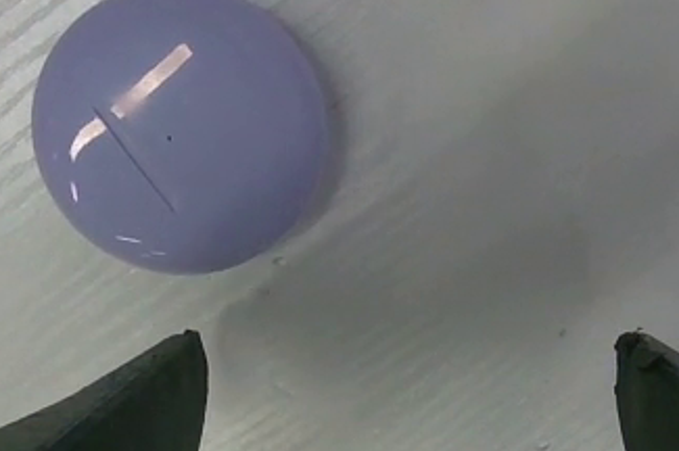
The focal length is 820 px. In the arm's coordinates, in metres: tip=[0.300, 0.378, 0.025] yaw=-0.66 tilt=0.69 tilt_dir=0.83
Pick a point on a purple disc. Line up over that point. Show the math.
Purple disc: at (180, 107)
Going straight down, the gripper lands at: (406, 331)
Offset right in the image ≈ -0.037 m
Offset up in the image ≈ 0.043 m
Image right, in the arm's axes = (cos(yaw), sin(yaw)) = (cos(-0.66), sin(-0.66)) = (0.790, -0.613)
Image up, in the arm's axes = (-sin(yaw), cos(yaw)) = (0.613, 0.790)
Move = offset right × image right + offset up × image up = -0.037 × (0.790, -0.613) + 0.043 × (0.613, 0.790) = (-0.003, 0.057) m
New position = tip + move = (0.300, 0.378) + (-0.003, 0.057) = (0.297, 0.435) m
Distance to move = √((-0.003)² + 0.057²) = 0.057 m
Lined up already (within 0.02 m)? 0.057 ≥ 0.02, so no
